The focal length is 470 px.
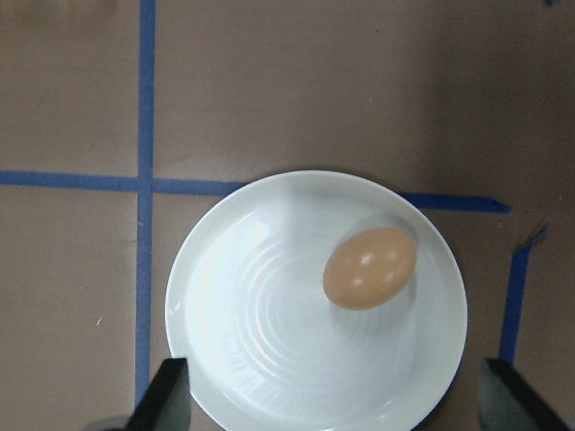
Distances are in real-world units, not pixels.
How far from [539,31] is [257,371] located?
0.870 ft

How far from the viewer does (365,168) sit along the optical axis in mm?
289

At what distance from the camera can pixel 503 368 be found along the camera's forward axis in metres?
0.130

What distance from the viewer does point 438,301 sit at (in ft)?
0.947

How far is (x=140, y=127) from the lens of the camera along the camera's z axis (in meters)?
0.297

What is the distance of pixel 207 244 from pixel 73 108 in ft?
0.397

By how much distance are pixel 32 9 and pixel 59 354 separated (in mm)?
224

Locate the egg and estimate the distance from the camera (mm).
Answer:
[370,268], 281 mm

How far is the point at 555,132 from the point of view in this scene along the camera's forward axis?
277mm

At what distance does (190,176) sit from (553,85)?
8.75 inches

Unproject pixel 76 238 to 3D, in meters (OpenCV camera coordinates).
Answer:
(-0.138, 0.015, 0.310)

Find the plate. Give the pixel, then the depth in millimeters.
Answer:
(230, 309), 303 millimeters

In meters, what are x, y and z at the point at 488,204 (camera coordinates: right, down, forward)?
(0.121, -0.007, 0.286)

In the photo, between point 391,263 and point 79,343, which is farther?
point 79,343

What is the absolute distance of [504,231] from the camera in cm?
28.7

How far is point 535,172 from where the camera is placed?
28.1 cm

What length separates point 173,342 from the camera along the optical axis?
30.4cm
